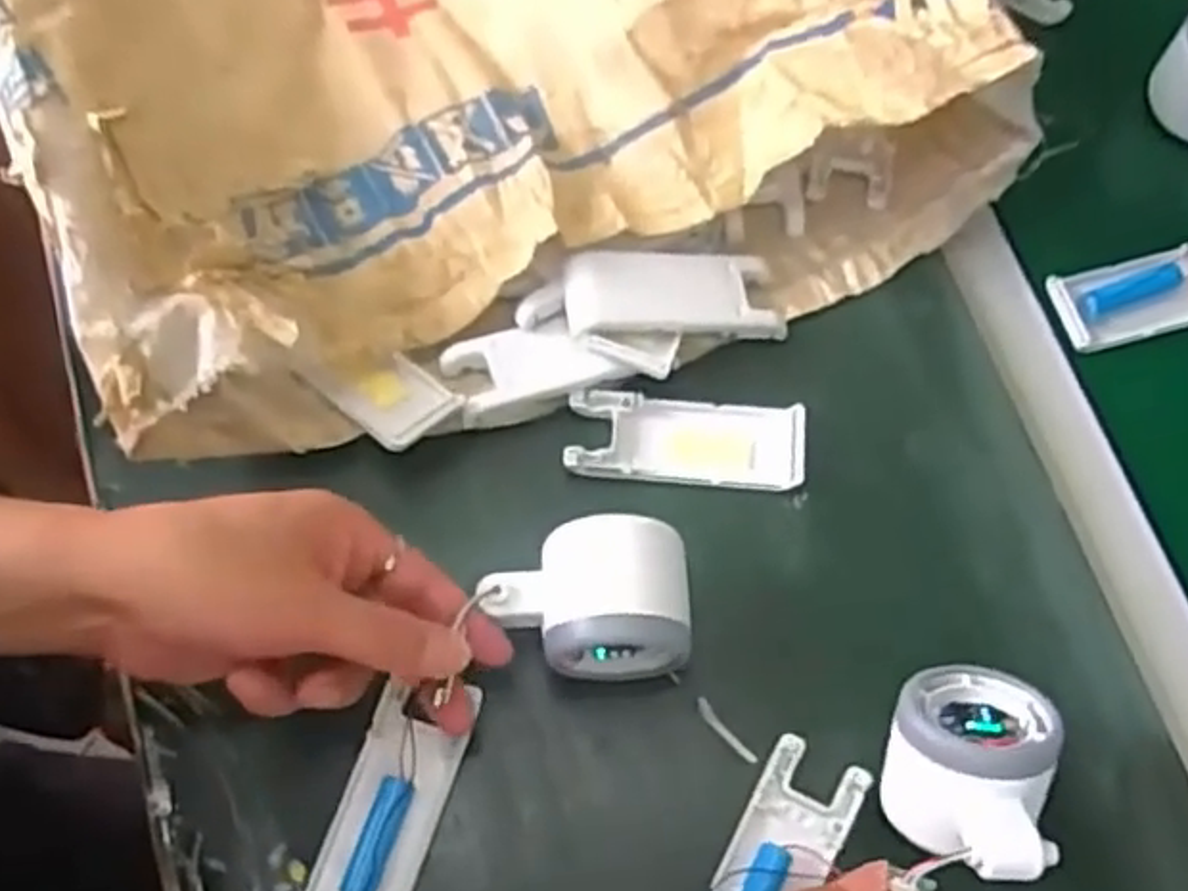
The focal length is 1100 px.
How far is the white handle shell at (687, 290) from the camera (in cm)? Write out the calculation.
Endpoints: (566, 312), (783, 317)
Actual span ~ 9.6 cm
Span in the image = sqrt((783 - 566)**2 + (317 - 312)**2) = 217 px
Depth = focal length * actual span / span in the image = 1100 * 9.6 / 217 = 48.7 cm
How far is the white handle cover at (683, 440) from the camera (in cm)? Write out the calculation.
Endpoints: (565, 448), (805, 465)
Actual span ~ 10.7 cm
Span in the image = sqrt((805 - 565)**2 + (465 - 448)**2) = 241 px
Depth = focal length * actual span / span in the image = 1100 * 10.7 / 241 = 48.8 cm
